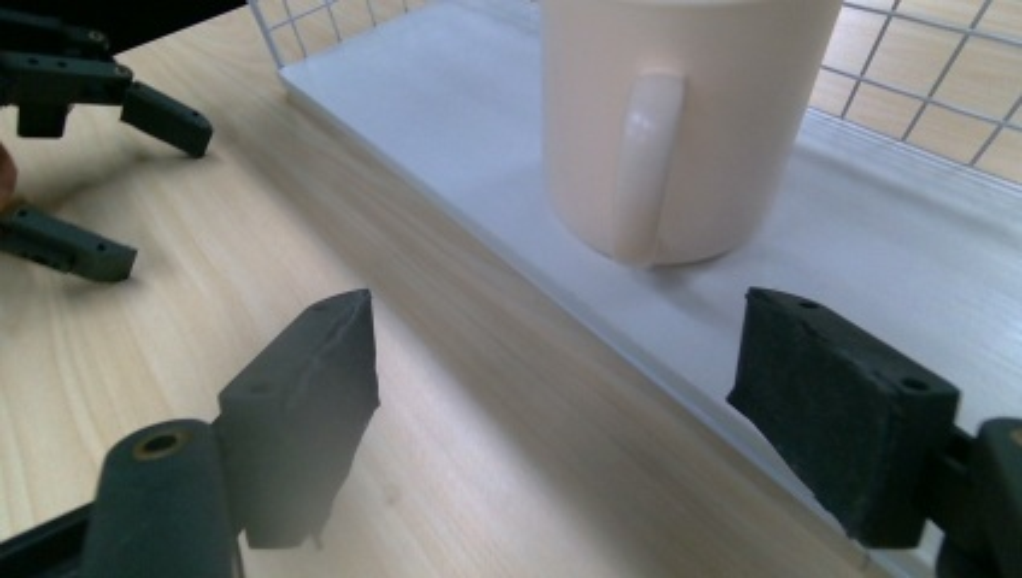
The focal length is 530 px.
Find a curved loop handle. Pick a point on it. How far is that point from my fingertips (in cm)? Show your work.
Where the fingertips would meet: pixel (551, 319), depth ≈ 11.2 cm
Curved loop handle: pixel (659, 90), depth ≈ 13.0 cm
Forward = object depth - fingertip depth = 13.0 - 11.2 = 1.8 cm
Right of the fingertips ≈ 2.8 cm
Down from the fingertips ≈ -5.6 cm
Straight-line distance = sqrt(forward^2 + right^2 + down^2) = sqrt(1.8^2 + 2.8^2 + (-5.6)^2) = 6.5 cm
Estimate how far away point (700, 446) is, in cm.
15.9
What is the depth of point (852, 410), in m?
0.074
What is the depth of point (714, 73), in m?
0.132
